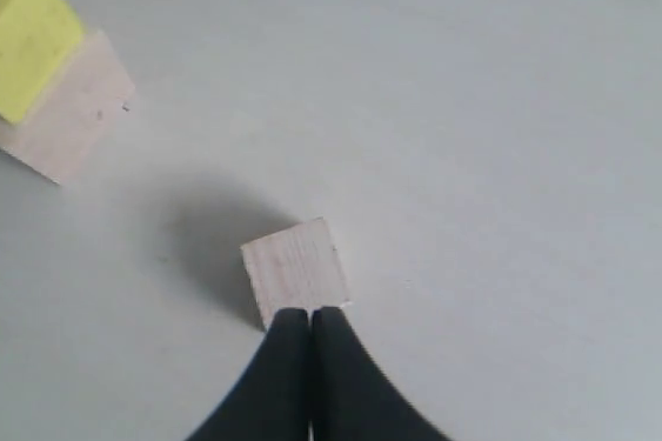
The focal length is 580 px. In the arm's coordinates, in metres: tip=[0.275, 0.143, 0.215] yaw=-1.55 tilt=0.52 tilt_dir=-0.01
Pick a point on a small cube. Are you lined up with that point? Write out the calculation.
Small cube: pixel (293, 265)
Going straight down, the gripper lands at: (288, 308)
Offset right in the image ≈ 0.001 m
Offset up in the image ≈ 0.024 m
Image right, in the arm's axes = (cos(yaw), sin(yaw)) = (cos(-1.55), sin(-1.55)) = (0.021, -1.000)
Image up, in the arm's axes = (-sin(yaw), cos(yaw)) = (1.000, 0.021)
Move = offset right · image right + offset up · image up = 0.001 · (0.021, -1.000) + 0.024 · (1.000, 0.021) = (0.024, 0.000) m
Goal = tip + move = (0.275, 0.143) + (0.024, 0.000) = (0.299, 0.143) m
Distance to move = √(0.024² + 0.000²) = 0.024 m
Lined up (within 0.02 m)? 0.024 ≥ 0.02, so no
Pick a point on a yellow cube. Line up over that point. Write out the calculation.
Yellow cube: pixel (5, 29)
Going straight down, the gripper lands at: (288, 308)
Offset right in the image ≈ -0.125 m
Offset up in the image ≈ 0.120 m
Image right, in the arm's axes = (cos(yaw), sin(yaw)) = (cos(-1.55), sin(-1.55)) = (0.021, -1.000)
Image up, in the arm's axes = (-sin(yaw), cos(yaw)) = (1.000, 0.021)
Move = offset right · image right + offset up · image up = -0.125 · (0.021, -1.000) + 0.120 · (1.000, 0.021) = (0.117, 0.128) m
Goal = tip + move = (0.275, 0.143) + (0.117, 0.128) = (0.392, 0.271) m
Distance to move = √(0.117² + 0.128²) = 0.173 m
Already lined up (within 0.02 m)? 0.173 ≥ 0.02, so no
